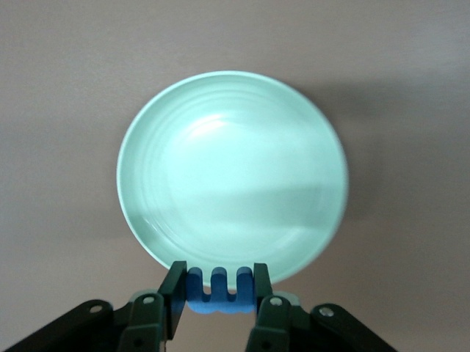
the plate at (x=232, y=170) real width	20 cm.
